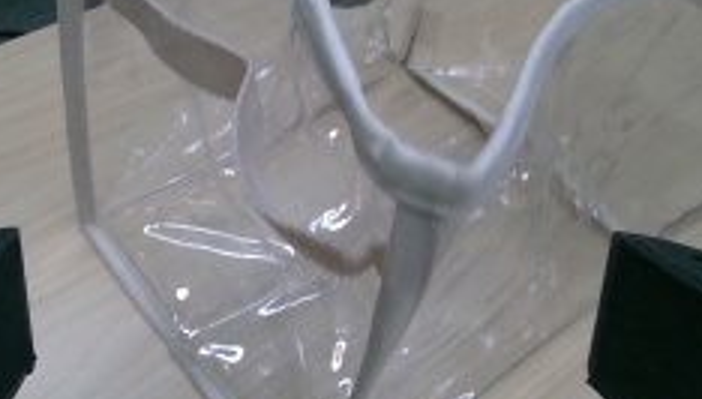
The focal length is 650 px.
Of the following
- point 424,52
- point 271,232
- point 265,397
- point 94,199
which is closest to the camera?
point 265,397

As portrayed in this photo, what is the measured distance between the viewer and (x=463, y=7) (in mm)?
507

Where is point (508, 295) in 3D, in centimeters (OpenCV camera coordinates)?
(8.2, 5.2, 36.2)

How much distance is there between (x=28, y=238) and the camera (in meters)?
0.333

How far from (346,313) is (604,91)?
0.253m

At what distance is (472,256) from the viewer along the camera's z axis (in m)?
0.373

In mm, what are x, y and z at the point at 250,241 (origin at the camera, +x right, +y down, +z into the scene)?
(-56, 23, 356)

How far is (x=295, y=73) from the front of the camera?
0.436 m

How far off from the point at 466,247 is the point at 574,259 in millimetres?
60

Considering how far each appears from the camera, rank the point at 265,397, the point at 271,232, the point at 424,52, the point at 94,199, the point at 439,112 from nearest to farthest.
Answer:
the point at 265,397 → the point at 94,199 → the point at 271,232 → the point at 439,112 → the point at 424,52

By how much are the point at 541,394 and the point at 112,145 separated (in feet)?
0.898

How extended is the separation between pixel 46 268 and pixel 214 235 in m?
0.092

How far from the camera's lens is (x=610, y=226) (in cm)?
40.2

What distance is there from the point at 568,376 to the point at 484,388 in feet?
0.146

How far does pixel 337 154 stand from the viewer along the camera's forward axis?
0.402m

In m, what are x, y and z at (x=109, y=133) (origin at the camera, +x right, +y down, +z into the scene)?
(-0.149, -0.041, 0.385)

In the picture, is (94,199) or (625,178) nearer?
(94,199)

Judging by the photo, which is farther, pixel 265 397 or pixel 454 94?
pixel 454 94

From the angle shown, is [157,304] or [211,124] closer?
[157,304]

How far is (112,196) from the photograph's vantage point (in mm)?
358

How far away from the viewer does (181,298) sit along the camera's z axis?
32.8 cm

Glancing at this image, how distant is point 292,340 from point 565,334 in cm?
14.2

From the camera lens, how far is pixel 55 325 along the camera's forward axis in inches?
12.06
